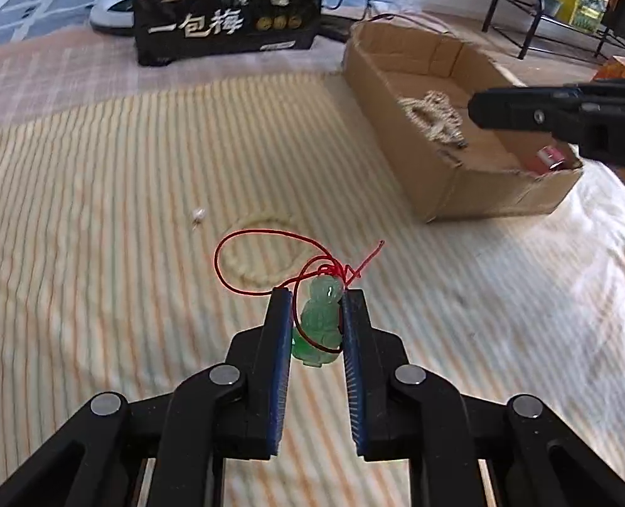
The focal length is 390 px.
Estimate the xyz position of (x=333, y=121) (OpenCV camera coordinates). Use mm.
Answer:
(20, -127, 356)

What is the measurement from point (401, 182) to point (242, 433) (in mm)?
273

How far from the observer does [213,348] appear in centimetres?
21.1

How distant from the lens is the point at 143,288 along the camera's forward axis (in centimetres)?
22.4

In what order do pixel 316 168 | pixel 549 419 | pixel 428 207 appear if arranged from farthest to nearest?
pixel 316 168 > pixel 428 207 > pixel 549 419

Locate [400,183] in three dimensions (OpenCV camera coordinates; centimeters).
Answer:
(7.3, -5.7, 31.4)

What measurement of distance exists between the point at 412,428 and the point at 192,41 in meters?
0.445

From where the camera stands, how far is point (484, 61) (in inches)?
15.40

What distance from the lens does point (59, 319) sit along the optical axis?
0.198m

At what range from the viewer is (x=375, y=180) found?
0.312 meters

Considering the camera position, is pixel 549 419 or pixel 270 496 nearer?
pixel 549 419

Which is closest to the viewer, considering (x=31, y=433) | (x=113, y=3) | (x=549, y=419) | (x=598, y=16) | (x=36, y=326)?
(x=549, y=419)

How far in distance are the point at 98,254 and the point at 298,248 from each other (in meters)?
0.137

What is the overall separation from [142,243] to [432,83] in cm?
38.7

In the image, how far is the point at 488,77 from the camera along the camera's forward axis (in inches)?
15.36

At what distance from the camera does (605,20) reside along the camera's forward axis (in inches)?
62.75

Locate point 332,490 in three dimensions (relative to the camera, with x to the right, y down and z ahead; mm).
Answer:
(10, 124, 173)

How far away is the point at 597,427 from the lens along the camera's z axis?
20.1 cm

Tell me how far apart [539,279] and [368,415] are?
0.869 ft

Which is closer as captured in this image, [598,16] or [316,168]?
[316,168]

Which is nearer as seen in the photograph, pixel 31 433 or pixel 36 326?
pixel 31 433

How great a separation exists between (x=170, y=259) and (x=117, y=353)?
0.237 ft

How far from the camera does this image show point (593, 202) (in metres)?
0.354
